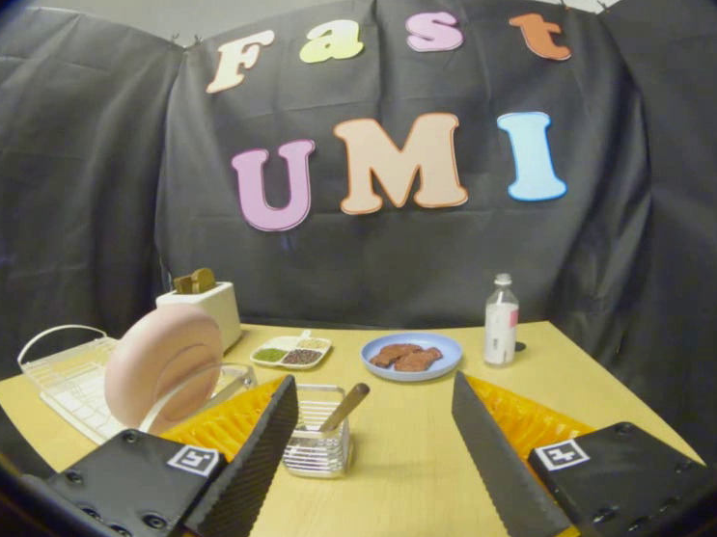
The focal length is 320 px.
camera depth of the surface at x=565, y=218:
0.703 m
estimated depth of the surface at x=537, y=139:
0.709 m
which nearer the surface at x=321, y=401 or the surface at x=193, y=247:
the surface at x=321, y=401
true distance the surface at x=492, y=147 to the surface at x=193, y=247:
1.043 m
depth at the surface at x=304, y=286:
0.961 m
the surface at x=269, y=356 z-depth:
0.629 m
